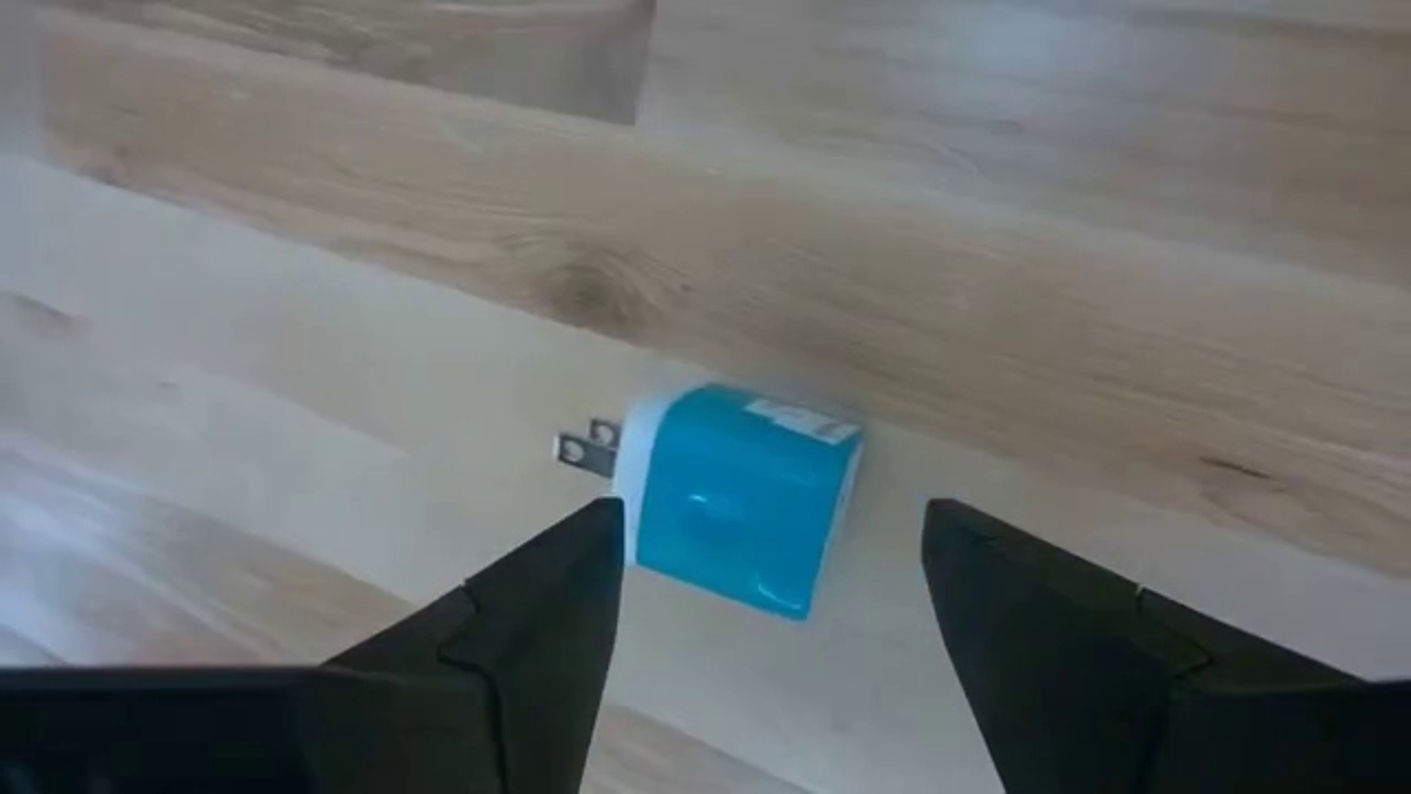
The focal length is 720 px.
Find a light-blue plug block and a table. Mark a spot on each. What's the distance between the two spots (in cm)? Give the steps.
Light-blue plug block: at (739, 495), depth ≈ 12.2 cm
Table: at (1059, 263), depth ≈ 12.6 cm
Gap across the image ≈ 7.0 cm
Depth gap = 12.6 − 12.2 = 0.4 cm
Total distance = √(gap across the image² + depth gap²) = √(7.0² + 0.4²) = 7.0 cm
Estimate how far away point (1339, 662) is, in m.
0.122
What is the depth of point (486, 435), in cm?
17.6
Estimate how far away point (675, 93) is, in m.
0.144
